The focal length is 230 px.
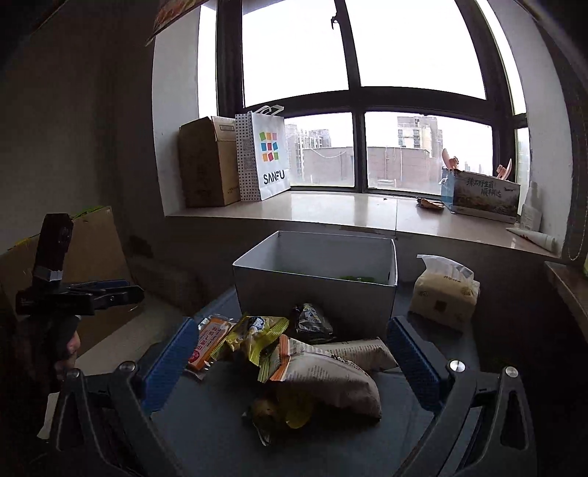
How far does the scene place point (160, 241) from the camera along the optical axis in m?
0.992

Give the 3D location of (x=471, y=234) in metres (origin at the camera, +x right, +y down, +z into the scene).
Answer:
(0.481, -0.051, 0.455)

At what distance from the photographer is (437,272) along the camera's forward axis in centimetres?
38.5

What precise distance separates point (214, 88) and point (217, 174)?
689 millimetres

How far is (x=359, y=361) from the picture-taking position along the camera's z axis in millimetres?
264

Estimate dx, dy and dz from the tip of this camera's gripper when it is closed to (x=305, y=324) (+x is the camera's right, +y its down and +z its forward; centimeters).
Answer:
(2.0, 6.2, 17.4)

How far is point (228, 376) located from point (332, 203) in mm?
672

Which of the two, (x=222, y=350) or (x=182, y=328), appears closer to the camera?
(x=182, y=328)

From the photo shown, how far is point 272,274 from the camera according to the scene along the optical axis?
15.07 inches

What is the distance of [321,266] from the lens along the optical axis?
0.563 m

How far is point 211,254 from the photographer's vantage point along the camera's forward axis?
83.2 centimetres

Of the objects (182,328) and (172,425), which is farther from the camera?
(172,425)

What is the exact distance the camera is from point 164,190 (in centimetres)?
86.9

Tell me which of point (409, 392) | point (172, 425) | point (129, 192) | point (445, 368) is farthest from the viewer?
point (129, 192)

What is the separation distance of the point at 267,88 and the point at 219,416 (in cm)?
141.2

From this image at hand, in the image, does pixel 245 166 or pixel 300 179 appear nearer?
pixel 245 166

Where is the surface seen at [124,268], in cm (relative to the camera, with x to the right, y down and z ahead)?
(-69.7, 6.1, 76.7)

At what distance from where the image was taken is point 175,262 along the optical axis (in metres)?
0.987

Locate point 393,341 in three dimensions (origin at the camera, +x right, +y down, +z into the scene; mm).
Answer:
(51, 43, 97)

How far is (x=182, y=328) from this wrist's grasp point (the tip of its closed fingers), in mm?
63

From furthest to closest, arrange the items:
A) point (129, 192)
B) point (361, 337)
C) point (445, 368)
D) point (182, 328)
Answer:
point (129, 192) > point (361, 337) > point (182, 328) > point (445, 368)

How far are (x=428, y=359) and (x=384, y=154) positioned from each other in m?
1.079

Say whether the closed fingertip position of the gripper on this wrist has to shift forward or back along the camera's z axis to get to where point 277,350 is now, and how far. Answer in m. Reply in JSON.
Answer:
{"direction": "forward", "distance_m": 0.159}

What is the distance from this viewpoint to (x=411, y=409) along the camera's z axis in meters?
0.223

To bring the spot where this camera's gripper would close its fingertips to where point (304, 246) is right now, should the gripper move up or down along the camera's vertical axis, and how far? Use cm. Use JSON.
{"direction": "up", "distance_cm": 5.4}

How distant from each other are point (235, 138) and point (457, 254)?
939 mm

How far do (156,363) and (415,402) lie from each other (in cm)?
32.7
